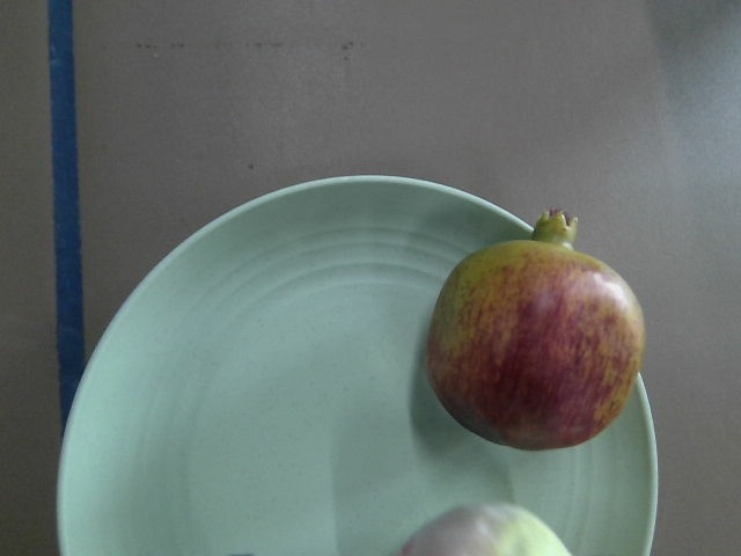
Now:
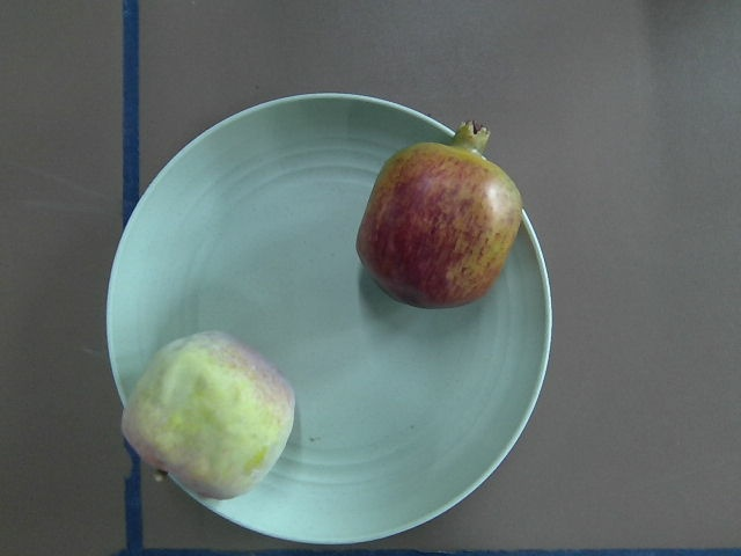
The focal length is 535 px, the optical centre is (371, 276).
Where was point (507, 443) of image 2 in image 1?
out of view
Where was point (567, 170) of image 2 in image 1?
[622, 256]
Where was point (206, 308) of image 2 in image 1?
[201, 473]
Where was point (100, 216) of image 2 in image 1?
[19, 350]
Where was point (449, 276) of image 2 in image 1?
[597, 416]
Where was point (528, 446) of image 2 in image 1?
out of view
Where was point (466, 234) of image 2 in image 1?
[614, 360]
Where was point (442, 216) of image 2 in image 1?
[586, 340]
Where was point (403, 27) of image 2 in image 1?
[428, 94]
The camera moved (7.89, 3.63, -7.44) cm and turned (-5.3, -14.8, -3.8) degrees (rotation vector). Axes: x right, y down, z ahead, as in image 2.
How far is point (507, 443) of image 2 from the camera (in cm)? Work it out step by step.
In image 1: out of view, so can't triangulate
Estimated depth ≈ 26.5 cm
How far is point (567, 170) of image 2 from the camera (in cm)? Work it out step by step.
In image 1: (622, 256)
Lens distortion: small
With the camera's turn undone = (622, 256) rotated by (5.3, 14.8, 3.8) degrees = (824, 223)
Parallax in x = 824 - 567 = 257 px
Pixels from centre = 824 - 371 = 453 px
Depth = (focal length × move right - pixels from centre × move ahead) / parallax = (535 × 7.89 - 453 × (-7.44)) / 257 = (4221.15 - (-3370.32)) / 257 = 7591.47 / 257 = 29.5 cm
